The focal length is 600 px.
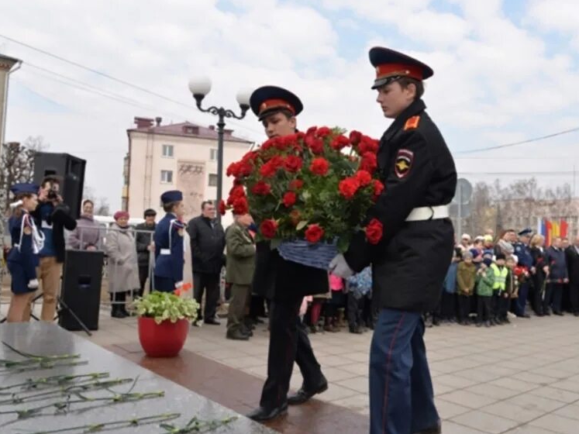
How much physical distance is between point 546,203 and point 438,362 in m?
59.2

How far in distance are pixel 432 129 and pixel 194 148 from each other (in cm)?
5223

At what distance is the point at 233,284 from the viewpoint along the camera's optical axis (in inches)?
326

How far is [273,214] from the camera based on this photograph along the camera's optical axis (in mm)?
3275

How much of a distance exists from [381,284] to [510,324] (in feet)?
33.7

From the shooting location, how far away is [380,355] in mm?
3040

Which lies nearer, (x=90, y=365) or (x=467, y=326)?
(x=90, y=365)

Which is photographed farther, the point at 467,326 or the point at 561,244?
the point at 561,244

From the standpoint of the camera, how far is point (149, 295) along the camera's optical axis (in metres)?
5.96

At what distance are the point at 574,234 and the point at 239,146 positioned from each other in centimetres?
3678

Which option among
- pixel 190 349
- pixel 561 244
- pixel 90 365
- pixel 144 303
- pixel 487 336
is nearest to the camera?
pixel 90 365

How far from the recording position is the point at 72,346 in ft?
15.4

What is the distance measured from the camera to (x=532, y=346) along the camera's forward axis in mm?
9050

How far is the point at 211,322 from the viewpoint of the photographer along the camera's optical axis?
9.22 meters

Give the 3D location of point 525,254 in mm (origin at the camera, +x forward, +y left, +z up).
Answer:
(14135, -5627, -894)

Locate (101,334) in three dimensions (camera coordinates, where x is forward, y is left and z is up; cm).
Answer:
(772, 242, -151)

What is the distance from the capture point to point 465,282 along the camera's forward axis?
11.5 metres

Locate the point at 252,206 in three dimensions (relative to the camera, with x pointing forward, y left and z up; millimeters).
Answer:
(3368, 210, 59)

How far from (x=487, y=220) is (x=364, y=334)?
169ft

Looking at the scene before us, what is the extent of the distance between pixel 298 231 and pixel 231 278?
5258 millimetres

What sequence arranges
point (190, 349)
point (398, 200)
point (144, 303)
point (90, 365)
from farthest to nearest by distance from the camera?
point (190, 349) > point (144, 303) > point (90, 365) > point (398, 200)

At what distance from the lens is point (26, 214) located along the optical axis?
6933 millimetres

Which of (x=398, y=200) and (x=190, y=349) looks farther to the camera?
(x=190, y=349)
